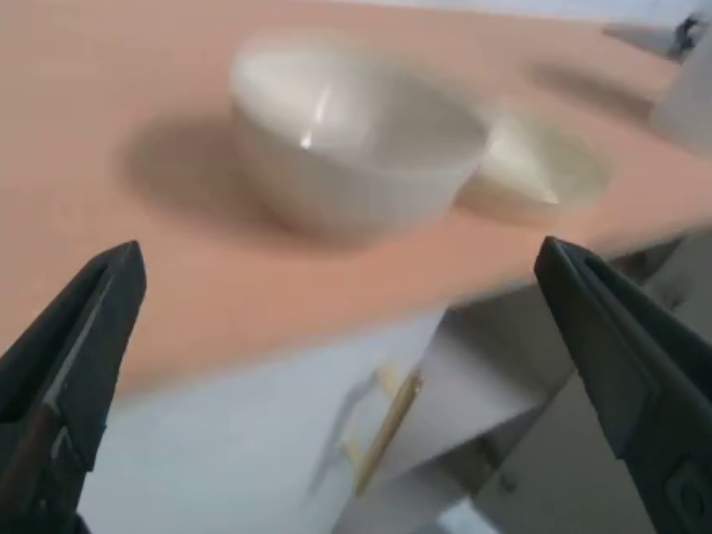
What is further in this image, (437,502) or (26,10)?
(437,502)

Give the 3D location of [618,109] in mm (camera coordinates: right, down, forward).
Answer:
(312, -188, 675)

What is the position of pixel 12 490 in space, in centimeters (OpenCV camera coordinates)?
(-4.4, 2.9, 6.3)

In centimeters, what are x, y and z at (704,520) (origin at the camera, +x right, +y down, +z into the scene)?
(4.8, 3.6, 7.8)

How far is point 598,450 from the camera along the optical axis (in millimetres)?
715

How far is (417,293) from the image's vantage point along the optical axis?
26.8 cm

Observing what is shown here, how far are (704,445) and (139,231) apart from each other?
22.7 cm

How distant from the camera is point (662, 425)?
8.6cm

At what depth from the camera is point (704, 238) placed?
1.881ft

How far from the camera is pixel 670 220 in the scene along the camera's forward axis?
444 millimetres

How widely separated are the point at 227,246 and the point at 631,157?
1.476ft

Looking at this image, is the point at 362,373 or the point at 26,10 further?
the point at 26,10

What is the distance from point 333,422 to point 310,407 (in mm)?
44

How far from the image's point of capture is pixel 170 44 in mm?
475

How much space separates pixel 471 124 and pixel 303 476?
26.6 centimetres

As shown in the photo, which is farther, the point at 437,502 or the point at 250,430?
the point at 437,502

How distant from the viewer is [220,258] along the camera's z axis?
24.4 cm

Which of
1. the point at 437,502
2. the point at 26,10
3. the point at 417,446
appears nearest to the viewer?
the point at 26,10

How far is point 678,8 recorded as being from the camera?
55.26 inches

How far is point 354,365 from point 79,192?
0.18 m

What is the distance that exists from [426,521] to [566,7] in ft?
3.35

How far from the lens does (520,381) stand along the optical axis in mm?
767

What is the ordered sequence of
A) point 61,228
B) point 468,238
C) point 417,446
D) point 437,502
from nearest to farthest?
point 61,228 → point 468,238 → point 417,446 → point 437,502
